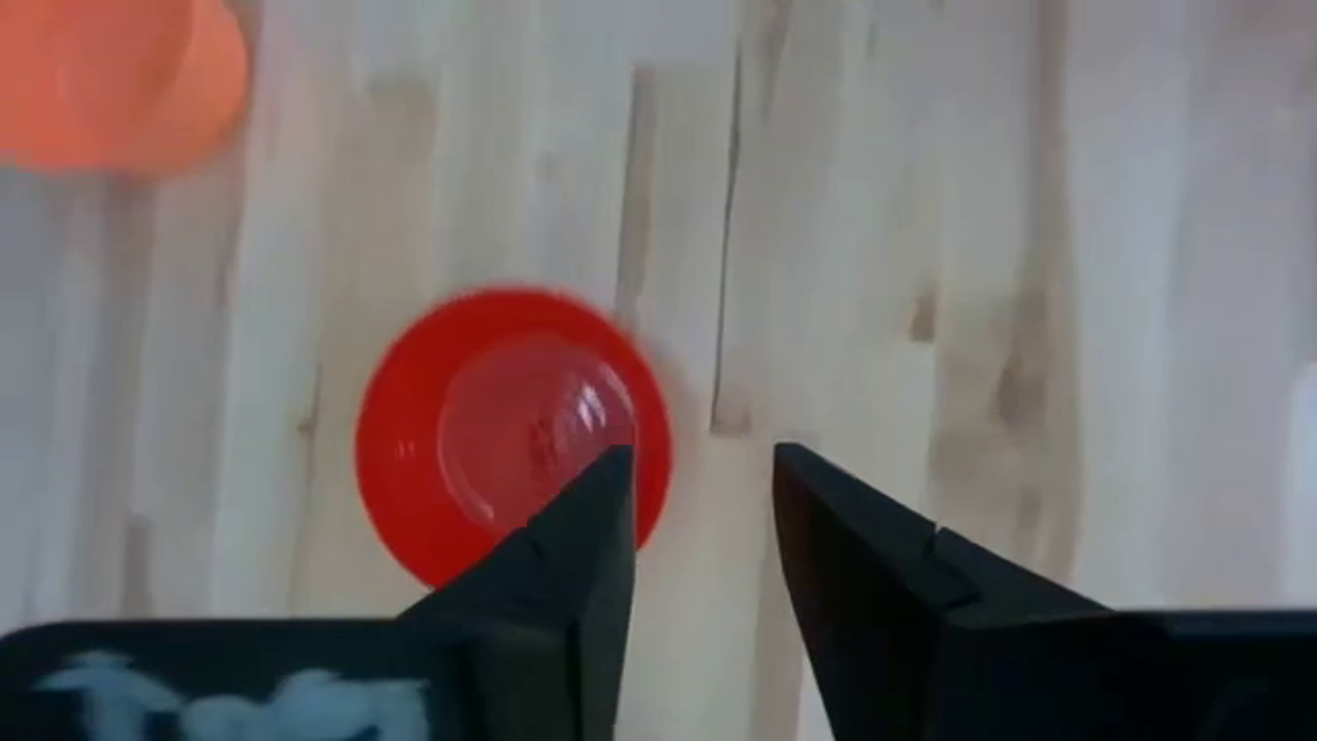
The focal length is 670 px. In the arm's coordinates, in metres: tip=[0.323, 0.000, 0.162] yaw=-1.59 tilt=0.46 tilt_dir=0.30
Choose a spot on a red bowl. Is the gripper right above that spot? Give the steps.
Red bowl: at (515, 387)
Going straight down, the gripper lands at: (744, 442)
Error right in the image ≈ -0.096 m
Error up in the image ≈ 0.023 m
Image right, in the arm's axes = (cos(yaw), sin(yaw)) = (cos(-1.59), sin(-1.59)) = (-0.019, -1.000)
Image up, in the arm's axes = (-sin(yaw), cos(yaw)) = (1.000, -0.019)
Move = error right × image right + error up × image up = -0.096 × (-0.019, -1.000) + 0.023 × (1.000, -0.019) = (0.025, 0.096) m
Target = tip + move = (0.323, 0.000) + (0.025, 0.096) = (0.348, 0.096) m
Length of the move = √(0.025² + 0.096²) = 0.099 m
Lined up (within 0.02 m)? 0.099 ≥ 0.02, so no
